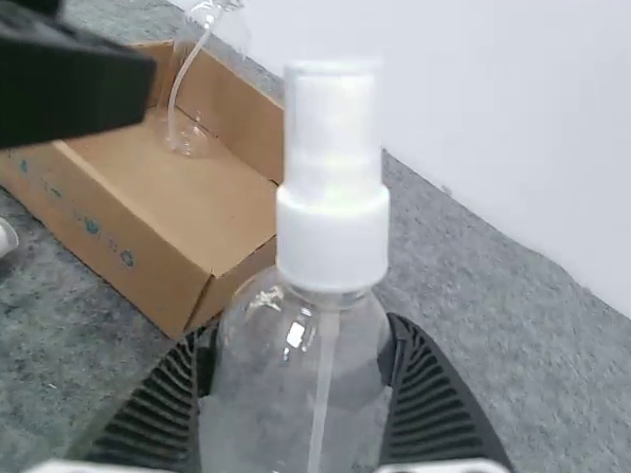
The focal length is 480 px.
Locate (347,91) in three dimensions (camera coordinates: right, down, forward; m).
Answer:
(0.006, -0.026, 0.084)

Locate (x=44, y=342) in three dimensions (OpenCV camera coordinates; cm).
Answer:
(-11.9, 4.7, 21.1)

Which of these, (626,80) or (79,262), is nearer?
(79,262)

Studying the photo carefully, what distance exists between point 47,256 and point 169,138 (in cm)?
13.7

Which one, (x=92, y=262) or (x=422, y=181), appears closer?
(x=92, y=262)

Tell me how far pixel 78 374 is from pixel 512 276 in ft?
1.243

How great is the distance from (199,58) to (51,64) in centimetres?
21.4

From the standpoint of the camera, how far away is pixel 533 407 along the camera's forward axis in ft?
1.113

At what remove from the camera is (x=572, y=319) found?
44.9 centimetres

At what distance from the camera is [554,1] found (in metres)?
0.394

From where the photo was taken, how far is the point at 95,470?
0.242 feet

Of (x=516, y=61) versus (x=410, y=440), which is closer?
(x=410, y=440)

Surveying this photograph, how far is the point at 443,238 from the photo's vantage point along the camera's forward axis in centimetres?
44.2

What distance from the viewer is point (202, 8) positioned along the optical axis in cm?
28.9

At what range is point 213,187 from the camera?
1.093 ft

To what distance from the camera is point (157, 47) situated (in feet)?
1.104

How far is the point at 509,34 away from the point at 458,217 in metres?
0.174

